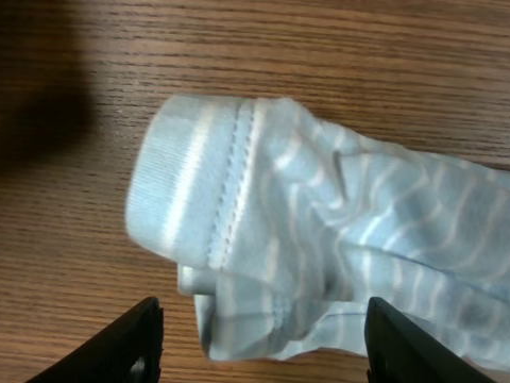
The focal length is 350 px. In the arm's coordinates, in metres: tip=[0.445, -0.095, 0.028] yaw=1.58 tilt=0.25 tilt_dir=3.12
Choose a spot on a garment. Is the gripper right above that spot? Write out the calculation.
Garment: pixel (310, 218)
Where the gripper would land: (264, 260)
Gap right in the image ≈ 0.013 m
Gap up in the image ≈ 0.025 m
Image right, in the arm's axes = (cos(yaw), sin(yaw)) = (cos(1.58), sin(1.58)) = (-0.009, 1.000)
Image up, in the arm's axes = (-sin(yaw), cos(yaw)) = (-1.000, -0.009)
Move = gap right · image right + gap up · image up = 0.013 · (-0.009, 1.000) + 0.025 · (-1.000, -0.009) = (-0.025, 0.013) m
New position = tip + move = (0.445, -0.095) + (-0.025, 0.013) = (0.420, -0.082) m
Length of the move = √((-0.025)² + 0.013²) = 0.028 m
Lined up (within 0.02 m)? 0.028 ≥ 0.02, so no
